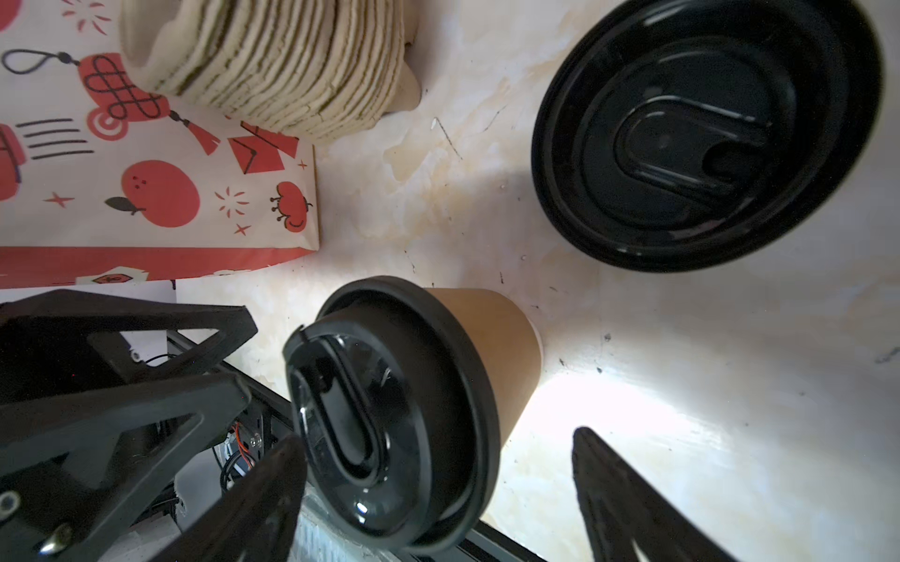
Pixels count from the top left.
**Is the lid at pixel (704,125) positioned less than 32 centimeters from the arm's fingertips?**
yes

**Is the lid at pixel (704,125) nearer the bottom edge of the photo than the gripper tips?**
no

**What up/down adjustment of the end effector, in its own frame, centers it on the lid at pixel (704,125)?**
8.1 centimeters up

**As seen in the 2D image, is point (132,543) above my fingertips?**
no

